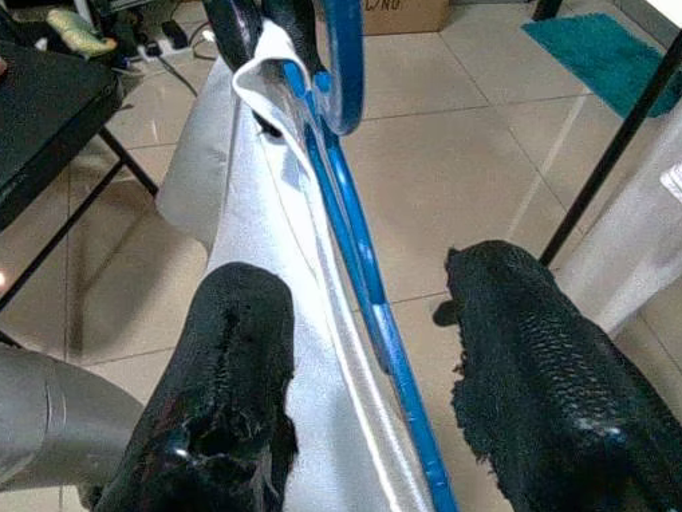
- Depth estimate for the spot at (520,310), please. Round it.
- 3 in
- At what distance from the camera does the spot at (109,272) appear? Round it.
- 43 in
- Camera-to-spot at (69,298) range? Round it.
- 42 in
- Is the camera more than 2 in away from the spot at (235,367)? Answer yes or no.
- yes
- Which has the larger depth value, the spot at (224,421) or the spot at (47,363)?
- the spot at (47,363)
